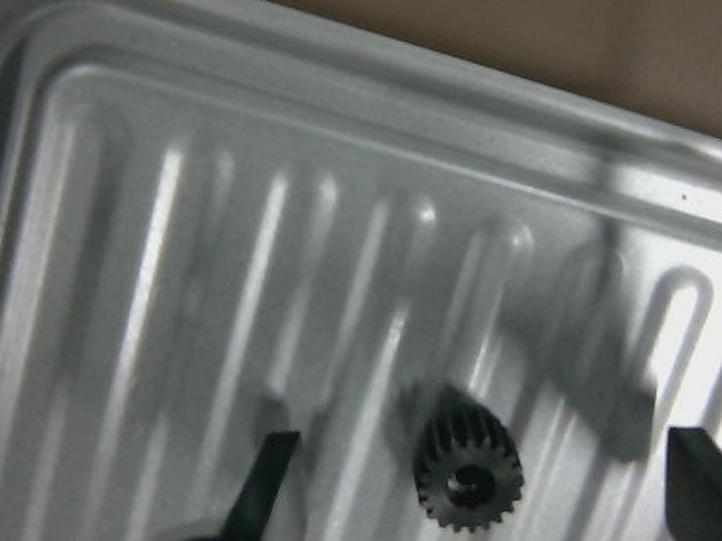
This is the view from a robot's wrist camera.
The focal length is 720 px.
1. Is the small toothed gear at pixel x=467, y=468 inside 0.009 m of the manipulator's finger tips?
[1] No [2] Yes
1
